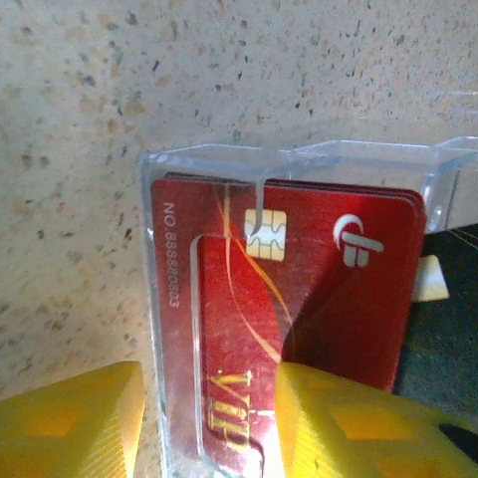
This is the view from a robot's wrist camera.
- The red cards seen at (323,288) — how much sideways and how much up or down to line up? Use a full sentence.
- The alignment correction needed for the red cards seen at (323,288) in the gripper frame is 24 mm right and 27 mm up.
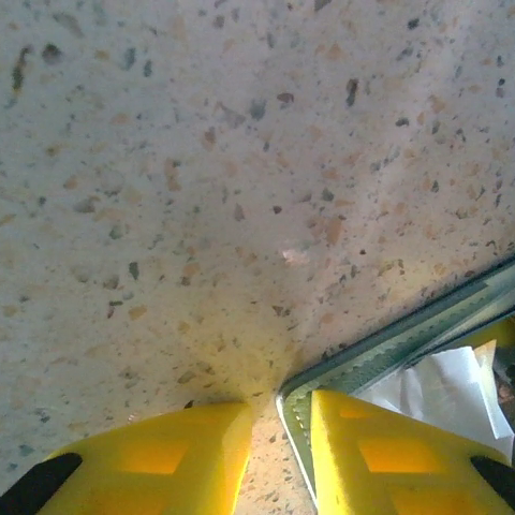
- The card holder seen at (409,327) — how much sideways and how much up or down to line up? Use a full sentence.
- The alignment correction needed for the card holder seen at (409,327) in the gripper frame is 31 mm right and 14 mm up.
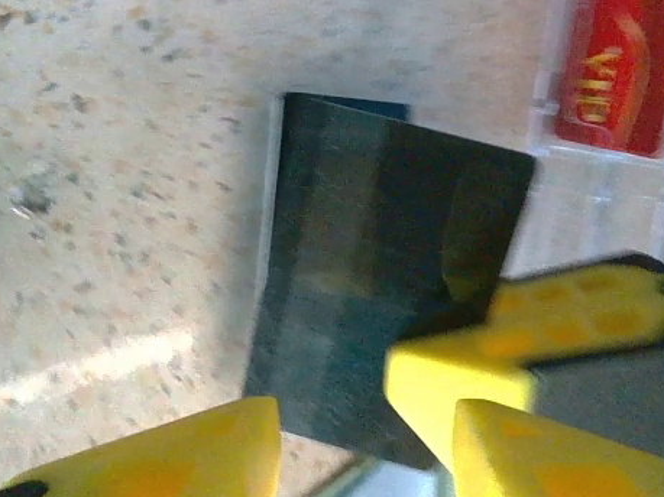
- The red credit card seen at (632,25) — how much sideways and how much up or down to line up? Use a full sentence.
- The alignment correction needed for the red credit card seen at (632,25) in the gripper frame is 99 mm right and 42 mm up.
